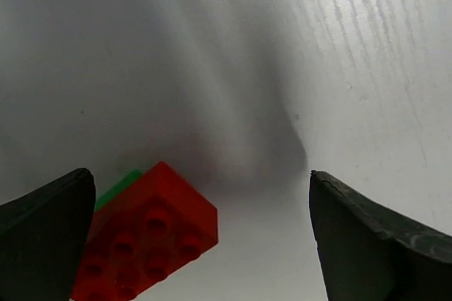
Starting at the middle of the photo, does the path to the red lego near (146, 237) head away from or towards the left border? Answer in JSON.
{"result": "towards"}
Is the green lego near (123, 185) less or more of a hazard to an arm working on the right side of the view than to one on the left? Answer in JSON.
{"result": "less"}
